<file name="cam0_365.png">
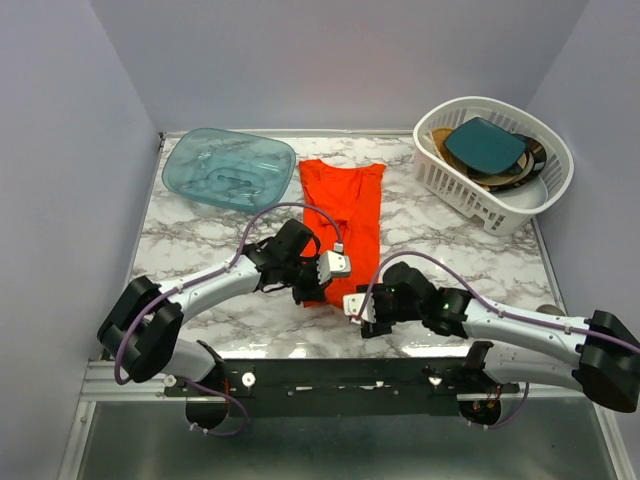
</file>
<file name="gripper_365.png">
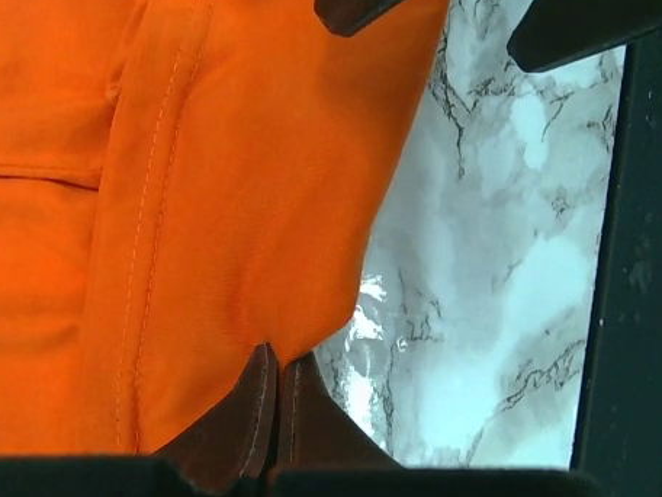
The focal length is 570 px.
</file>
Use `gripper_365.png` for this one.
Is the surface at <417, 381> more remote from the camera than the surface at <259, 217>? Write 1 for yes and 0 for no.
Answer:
1
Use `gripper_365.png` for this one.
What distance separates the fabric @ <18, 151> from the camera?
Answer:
176mm.
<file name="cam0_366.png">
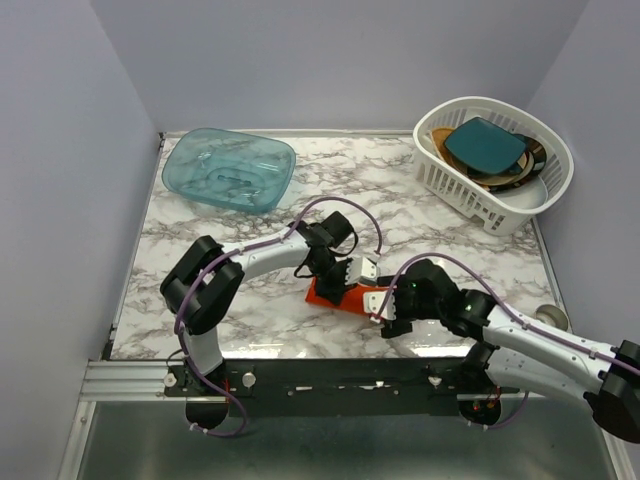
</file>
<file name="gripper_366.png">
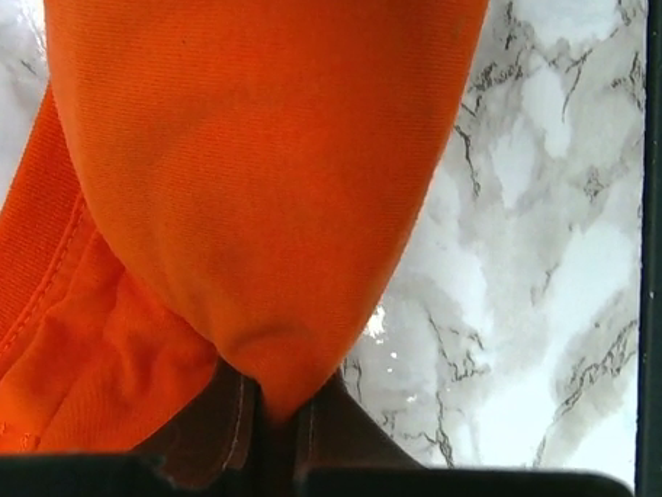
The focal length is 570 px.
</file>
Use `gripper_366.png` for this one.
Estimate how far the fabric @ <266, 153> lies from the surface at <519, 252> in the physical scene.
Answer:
119mm.
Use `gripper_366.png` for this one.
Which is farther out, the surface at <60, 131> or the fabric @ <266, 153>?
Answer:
The surface at <60, 131>.
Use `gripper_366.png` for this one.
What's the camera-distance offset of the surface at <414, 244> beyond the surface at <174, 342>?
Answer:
38mm.
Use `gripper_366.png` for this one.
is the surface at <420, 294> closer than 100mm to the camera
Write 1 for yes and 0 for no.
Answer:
0
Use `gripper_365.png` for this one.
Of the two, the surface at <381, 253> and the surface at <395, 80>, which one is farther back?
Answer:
The surface at <381, 253>.
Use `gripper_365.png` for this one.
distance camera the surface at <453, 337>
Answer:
216mm.
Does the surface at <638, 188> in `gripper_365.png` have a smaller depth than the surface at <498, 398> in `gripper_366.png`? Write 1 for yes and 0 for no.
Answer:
0
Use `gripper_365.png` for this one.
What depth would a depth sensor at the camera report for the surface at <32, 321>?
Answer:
177mm.
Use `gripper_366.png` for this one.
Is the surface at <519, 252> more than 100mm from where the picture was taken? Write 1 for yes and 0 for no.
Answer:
1
